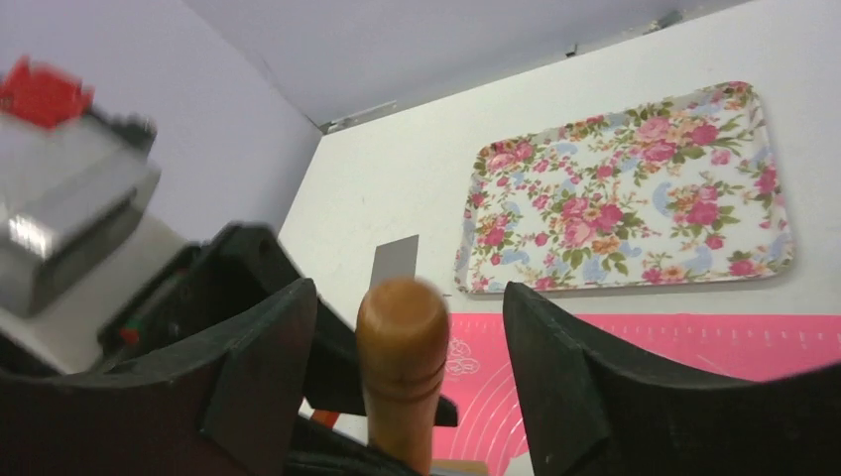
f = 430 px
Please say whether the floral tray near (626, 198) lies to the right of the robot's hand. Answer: yep
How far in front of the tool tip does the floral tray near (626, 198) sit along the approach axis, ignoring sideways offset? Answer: Around 0.219 meters forward.
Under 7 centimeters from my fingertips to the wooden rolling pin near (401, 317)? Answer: yep
